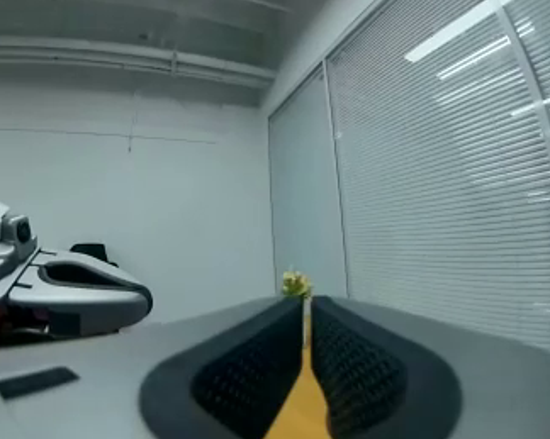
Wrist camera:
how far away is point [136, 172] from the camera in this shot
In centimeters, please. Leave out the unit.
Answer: 218.1
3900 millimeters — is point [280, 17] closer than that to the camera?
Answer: yes
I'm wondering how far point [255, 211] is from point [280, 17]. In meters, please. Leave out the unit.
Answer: 1.990
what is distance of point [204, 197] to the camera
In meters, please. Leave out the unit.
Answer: 2.353
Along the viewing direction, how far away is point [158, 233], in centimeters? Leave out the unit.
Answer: 220.8
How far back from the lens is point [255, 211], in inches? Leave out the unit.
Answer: 97.7
